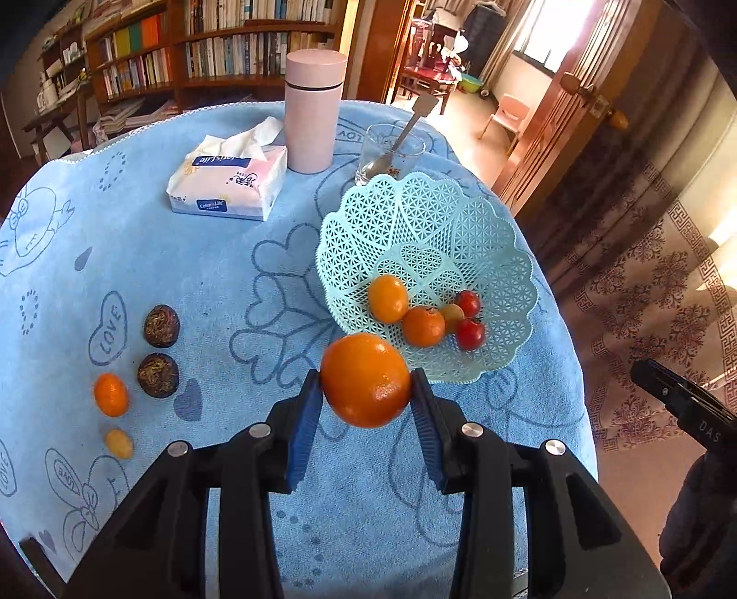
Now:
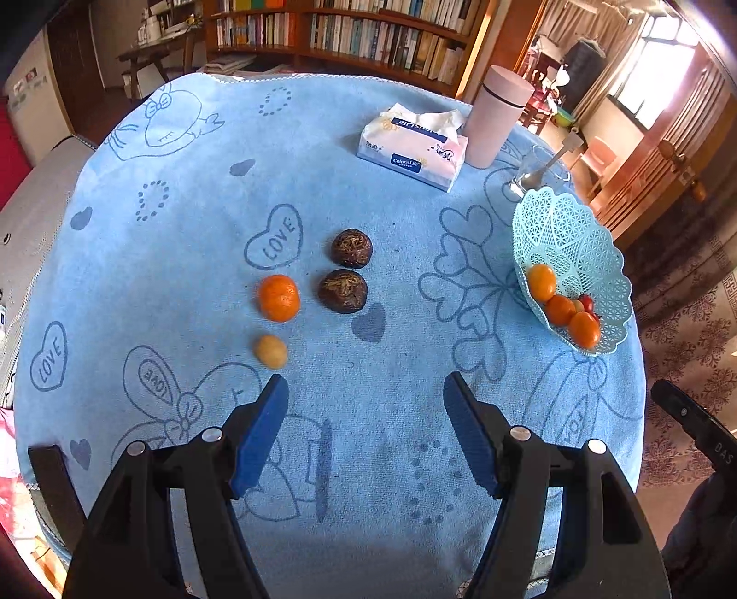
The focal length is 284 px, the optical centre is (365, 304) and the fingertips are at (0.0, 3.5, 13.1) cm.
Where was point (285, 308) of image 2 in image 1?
[113, 406]
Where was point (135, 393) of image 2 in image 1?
[58, 488]
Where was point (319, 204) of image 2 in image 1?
[137, 282]
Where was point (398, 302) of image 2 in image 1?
[211, 374]
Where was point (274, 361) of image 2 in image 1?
[124, 451]
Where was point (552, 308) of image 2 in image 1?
[409, 328]
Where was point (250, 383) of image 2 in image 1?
[117, 471]
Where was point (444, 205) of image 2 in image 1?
[258, 239]
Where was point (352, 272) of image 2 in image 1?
[158, 355]
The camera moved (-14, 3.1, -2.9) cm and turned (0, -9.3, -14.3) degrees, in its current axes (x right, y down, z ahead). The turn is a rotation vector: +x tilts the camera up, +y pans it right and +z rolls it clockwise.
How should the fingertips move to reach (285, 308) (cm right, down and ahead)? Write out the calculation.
Match in image 1: (113, 406)
Lens distortion: too large to triangulate
Estimated depth ~ 22.0 cm
Right of the camera ~ -6.4 cm
Down from the camera ~ 0.4 cm
Offset = (right, down, depth) - fingertips = (-6.4, 0.4, 22.0) - (0.0, 3.5, 13.1) = (-6.4, -3.1, 8.9) cm
Between the fingers? no
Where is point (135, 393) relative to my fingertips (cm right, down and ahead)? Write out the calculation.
Match in image 1: (58, 488)
Lens distortion: too large to triangulate
Estimated depth ~ 18.8 cm
Right of the camera ~ -21.3 cm
Down from the camera ~ 8.2 cm
Offset = (right, down, depth) - fingertips = (-21.3, 8.2, 18.8) - (0.0, 3.5, 13.1) = (-21.3, 4.7, 5.7) cm
Between the fingers? no
